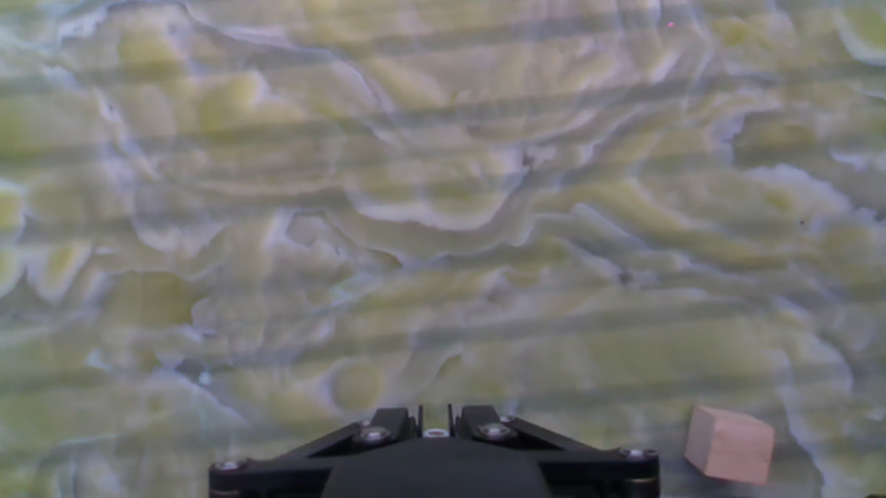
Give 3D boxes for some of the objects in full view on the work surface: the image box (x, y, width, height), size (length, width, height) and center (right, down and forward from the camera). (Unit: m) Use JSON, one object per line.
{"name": "pink wooden cube", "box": [684, 405, 91, 79], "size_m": [0.033, 0.032, 0.029], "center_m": [0.142, 0.096, 0.317]}

